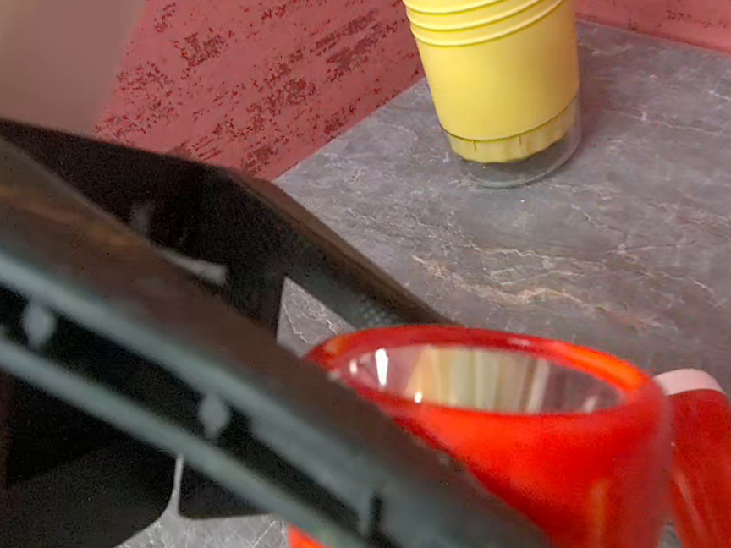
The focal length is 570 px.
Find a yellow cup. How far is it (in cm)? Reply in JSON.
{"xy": [489, 12], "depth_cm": 34.8}
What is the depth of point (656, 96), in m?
0.466
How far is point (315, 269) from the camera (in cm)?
10.3
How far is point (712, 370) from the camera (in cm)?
30.4
